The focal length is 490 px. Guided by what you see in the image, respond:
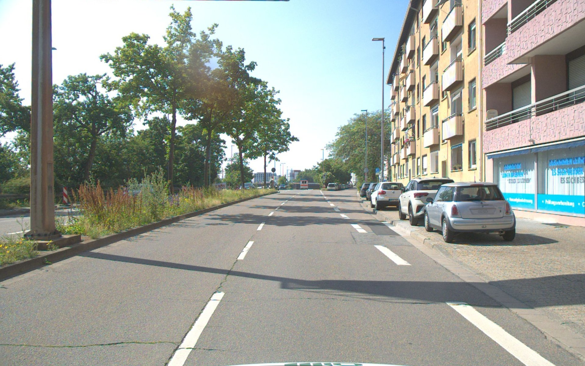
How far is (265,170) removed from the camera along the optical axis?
63.1 meters

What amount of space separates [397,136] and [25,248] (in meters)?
50.8

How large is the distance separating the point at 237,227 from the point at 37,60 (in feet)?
25.9

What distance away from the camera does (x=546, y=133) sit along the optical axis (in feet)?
54.4

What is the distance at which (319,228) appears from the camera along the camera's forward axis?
16.6 m

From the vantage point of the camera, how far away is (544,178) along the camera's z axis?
1744 centimetres

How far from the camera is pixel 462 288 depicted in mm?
7327

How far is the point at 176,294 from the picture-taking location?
6770 mm

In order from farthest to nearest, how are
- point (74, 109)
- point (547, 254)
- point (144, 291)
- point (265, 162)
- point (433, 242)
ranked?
point (265, 162) > point (74, 109) > point (433, 242) > point (547, 254) > point (144, 291)

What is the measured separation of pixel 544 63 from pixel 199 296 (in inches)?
620

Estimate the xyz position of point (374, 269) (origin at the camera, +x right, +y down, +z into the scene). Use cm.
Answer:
(138, 154, 886)

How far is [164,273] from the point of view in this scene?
819cm

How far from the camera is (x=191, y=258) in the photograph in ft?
32.1

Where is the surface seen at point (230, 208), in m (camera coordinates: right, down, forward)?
(-3.74, 1.52, 27.63)

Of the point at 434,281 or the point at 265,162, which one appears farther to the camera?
the point at 265,162

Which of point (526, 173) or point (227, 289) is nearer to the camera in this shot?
point (227, 289)

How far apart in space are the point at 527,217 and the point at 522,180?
5.44ft

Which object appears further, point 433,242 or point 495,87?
point 495,87

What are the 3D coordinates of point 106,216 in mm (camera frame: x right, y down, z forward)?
(-5063, 925, 13028)

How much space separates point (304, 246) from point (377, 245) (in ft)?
6.02

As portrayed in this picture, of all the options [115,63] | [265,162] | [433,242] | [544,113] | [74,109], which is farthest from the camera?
[265,162]

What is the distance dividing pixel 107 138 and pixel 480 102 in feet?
123

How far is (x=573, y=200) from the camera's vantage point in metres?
15.2
